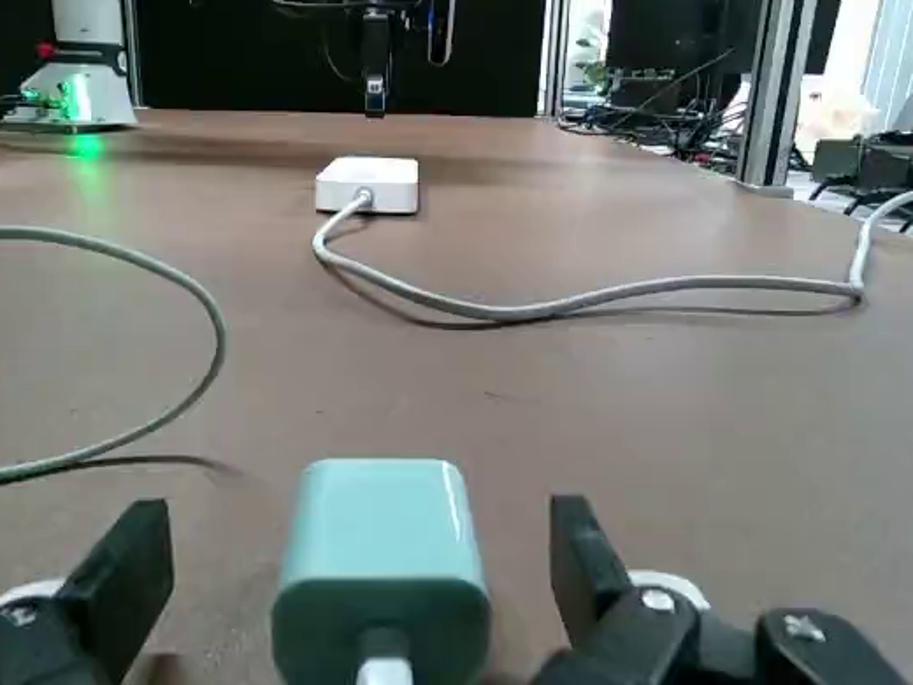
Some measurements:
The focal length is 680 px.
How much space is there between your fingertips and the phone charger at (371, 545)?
0.018 metres
